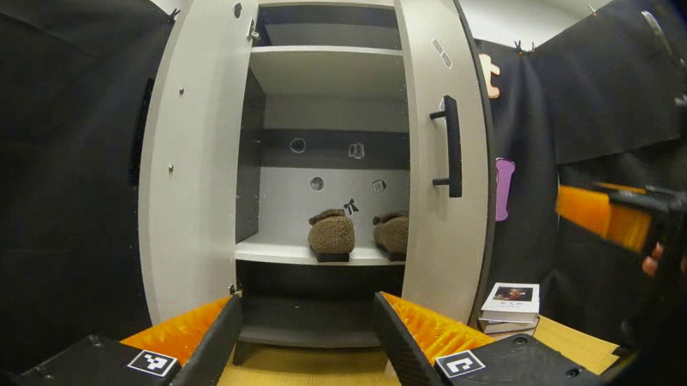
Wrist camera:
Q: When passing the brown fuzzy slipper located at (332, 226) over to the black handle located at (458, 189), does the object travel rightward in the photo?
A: Yes.
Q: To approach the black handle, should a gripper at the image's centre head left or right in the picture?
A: Right.
